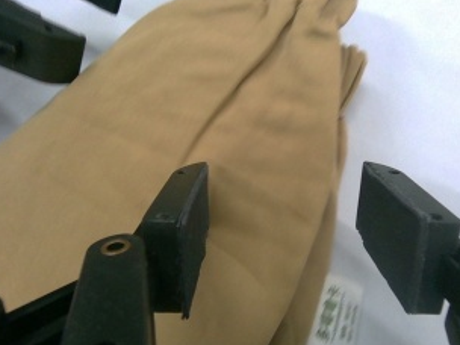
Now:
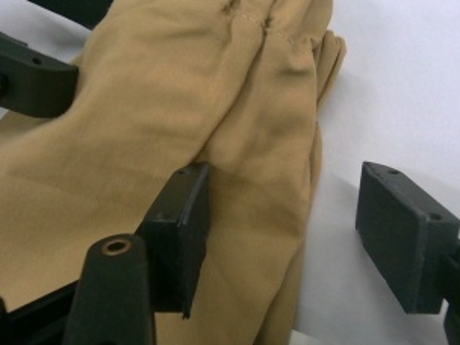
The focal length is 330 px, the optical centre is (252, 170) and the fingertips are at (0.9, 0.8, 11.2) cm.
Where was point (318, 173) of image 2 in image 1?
[342, 167]
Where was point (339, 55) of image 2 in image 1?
[362, 65]
